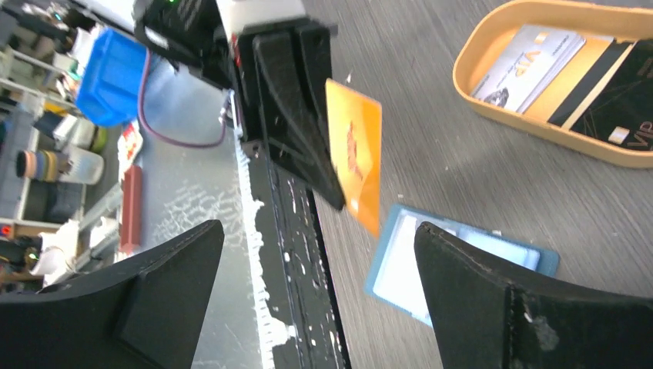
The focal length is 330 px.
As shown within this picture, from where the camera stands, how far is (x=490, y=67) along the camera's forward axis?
33.1cm

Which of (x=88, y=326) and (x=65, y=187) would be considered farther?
(x=65, y=187)

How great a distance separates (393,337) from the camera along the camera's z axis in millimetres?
341

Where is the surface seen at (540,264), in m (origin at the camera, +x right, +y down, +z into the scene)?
(0.180, 0.063, 0.272)

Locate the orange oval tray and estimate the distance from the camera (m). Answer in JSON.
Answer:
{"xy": [470, 73], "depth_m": 0.336}

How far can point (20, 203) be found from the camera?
2.968 m

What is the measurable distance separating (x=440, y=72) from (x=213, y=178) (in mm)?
415

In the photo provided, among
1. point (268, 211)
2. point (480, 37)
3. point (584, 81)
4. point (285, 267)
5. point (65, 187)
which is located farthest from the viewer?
point (65, 187)

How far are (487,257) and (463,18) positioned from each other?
0.365 meters

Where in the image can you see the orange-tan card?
(356, 150)

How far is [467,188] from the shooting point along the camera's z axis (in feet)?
1.084

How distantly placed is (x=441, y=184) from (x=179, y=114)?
2.050 ft

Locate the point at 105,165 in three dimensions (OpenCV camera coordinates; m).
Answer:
(-2.123, -0.224, 3.226)

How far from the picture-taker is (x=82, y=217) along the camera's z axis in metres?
0.922

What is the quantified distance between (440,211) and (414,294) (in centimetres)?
8.8

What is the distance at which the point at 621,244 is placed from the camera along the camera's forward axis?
0.250m

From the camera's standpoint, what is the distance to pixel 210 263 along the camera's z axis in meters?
0.135

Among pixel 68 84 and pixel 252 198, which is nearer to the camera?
pixel 252 198

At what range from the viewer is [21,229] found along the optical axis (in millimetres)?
2915
